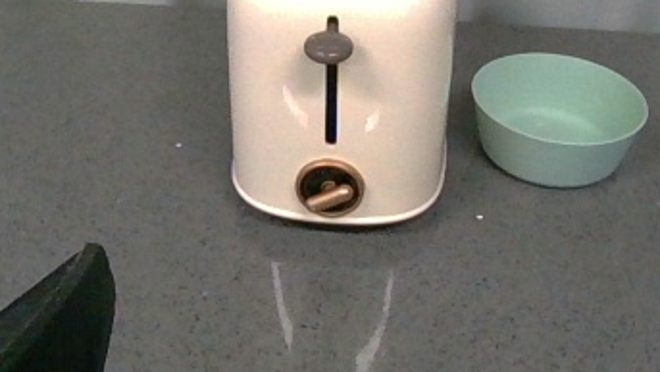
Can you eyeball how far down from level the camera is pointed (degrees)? 36
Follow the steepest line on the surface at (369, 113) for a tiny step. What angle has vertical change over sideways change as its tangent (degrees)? 88
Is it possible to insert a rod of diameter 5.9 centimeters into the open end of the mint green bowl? Yes.
